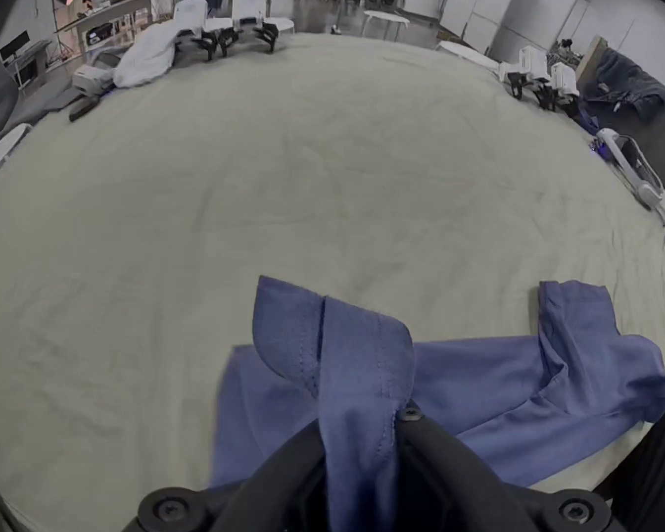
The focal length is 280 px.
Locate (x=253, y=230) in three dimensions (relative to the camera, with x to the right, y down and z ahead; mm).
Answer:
(-76, -34, 262)

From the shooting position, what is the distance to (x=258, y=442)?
0.502 feet

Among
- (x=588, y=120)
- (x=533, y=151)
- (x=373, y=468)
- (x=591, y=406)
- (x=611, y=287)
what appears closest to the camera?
(x=373, y=468)

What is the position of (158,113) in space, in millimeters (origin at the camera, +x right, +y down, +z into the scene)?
(-313, -262, 388)

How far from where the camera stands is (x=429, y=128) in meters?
0.41

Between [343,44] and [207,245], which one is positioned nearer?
[207,245]

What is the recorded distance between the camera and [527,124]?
0.51 m

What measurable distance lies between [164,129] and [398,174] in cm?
36.1

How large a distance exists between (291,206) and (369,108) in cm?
26.3

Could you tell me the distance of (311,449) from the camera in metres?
0.07

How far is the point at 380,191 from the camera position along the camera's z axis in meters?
0.31

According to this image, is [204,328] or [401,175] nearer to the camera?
[204,328]

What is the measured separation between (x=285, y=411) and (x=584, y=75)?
1.51 m

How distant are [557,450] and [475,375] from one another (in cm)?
9.8

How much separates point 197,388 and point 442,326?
20.3 centimetres

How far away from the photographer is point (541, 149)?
448mm

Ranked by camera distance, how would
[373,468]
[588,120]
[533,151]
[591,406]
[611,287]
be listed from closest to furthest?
[373,468]
[591,406]
[611,287]
[533,151]
[588,120]

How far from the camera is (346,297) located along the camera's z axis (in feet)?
0.76

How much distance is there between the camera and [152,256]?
238 millimetres

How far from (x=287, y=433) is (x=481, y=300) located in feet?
0.67

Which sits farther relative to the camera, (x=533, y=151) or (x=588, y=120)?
(x=588, y=120)

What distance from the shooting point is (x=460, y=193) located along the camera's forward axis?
32.1cm

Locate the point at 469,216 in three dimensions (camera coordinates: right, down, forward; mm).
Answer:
(159, -60, 300)
